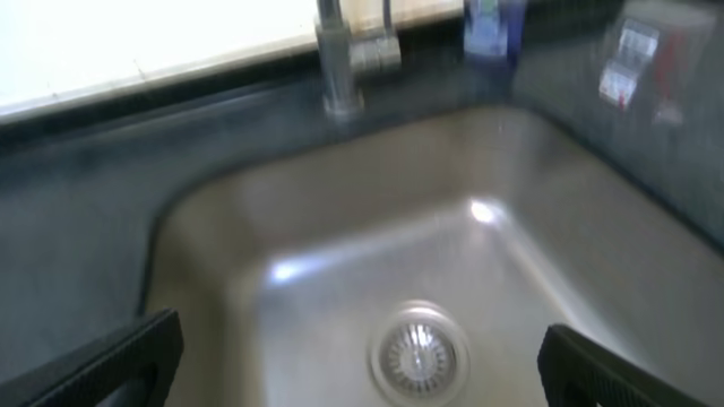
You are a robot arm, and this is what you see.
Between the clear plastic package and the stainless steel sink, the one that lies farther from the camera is the stainless steel sink.
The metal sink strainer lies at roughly 0.423m from the camera.
